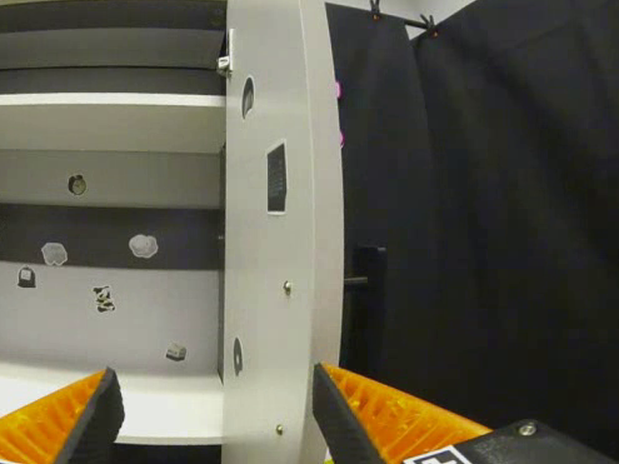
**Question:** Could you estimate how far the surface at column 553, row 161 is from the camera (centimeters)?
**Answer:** About 64.0cm

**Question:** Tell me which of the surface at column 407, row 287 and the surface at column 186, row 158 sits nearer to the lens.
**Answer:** The surface at column 186, row 158

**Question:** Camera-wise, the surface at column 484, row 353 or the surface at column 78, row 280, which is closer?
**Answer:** The surface at column 78, row 280

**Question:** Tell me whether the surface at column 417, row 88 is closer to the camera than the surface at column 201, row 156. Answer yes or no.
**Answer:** No

